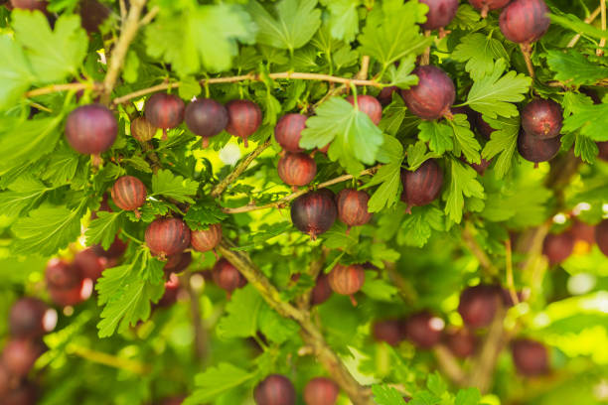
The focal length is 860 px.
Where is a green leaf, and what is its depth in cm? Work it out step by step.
Pixel: (200, 38)
Edges: (146, 47), (255, 28)
Apparent span = √((255 − 146)² + (47 − 28)²) = 111 px
Real span ≈ 3.5 cm
Depth = focal length × real span ÷ apparent span = 860 × 3.5 ÷ 111 = 27.1 cm
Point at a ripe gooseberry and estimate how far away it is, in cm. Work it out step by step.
Pixel: (430, 93)
Edges: (422, 118), (437, 67)
Apparent span = √((437 − 422)² + (118 − 67)²) = 53 px
Real span ≈ 1.9 cm
Depth = focal length × real span ÷ apparent span = 860 × 1.9 ÷ 53 = 30.8 cm
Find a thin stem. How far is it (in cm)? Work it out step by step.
Pixel: (299, 193)
Edges: (226, 212), (380, 165)
Apparent span = √((380 − 226)² + (212 − 165)²) = 161 px
Real span ≈ 6.7 cm
Depth = focal length × real span ÷ apparent span = 860 × 6.7 ÷ 161 = 35.8 cm
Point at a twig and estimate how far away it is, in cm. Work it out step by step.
Pixel: (252, 77)
Edges: (113, 101), (381, 83)
Apparent span = √((381 − 113)² + (101 − 83)²) = 269 px
Real span ≈ 9.6 cm
Depth = focal length × real span ÷ apparent span = 860 × 9.6 ÷ 269 = 30.7 cm
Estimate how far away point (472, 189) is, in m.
0.340
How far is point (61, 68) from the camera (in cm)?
28.2
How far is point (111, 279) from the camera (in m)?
0.357
